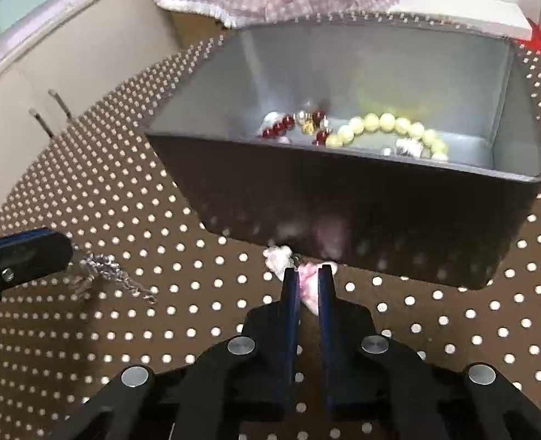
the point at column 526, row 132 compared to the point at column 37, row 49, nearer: The point at column 526, row 132.
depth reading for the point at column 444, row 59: 14 cm.
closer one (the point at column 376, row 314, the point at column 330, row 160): The point at column 330, row 160.
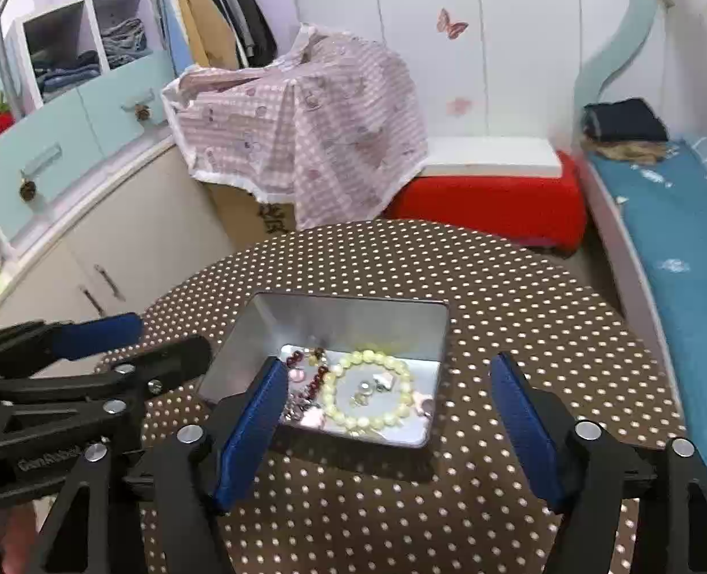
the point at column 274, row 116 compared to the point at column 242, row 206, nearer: The point at column 274, row 116.
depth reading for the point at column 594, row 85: 99 cm.
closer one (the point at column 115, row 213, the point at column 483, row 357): The point at column 483, row 357.
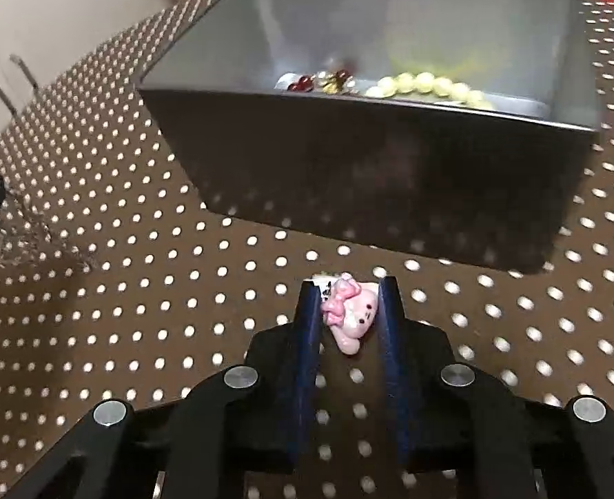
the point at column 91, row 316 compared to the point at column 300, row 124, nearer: The point at column 300, row 124.
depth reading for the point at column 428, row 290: 14 cm.
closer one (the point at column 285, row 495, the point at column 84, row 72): The point at column 285, row 495.
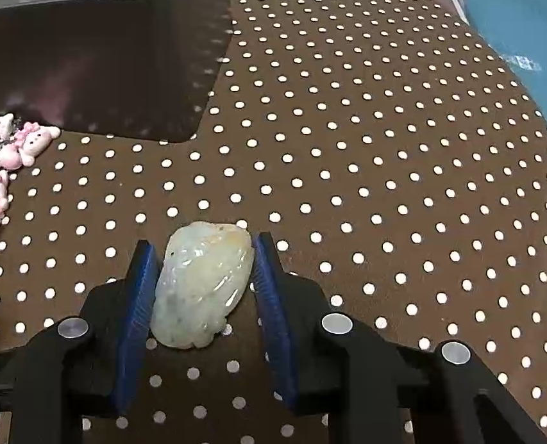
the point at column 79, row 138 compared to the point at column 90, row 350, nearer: The point at column 90, row 350.
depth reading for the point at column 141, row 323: 9 cm.
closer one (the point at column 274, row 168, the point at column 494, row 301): The point at column 494, row 301.
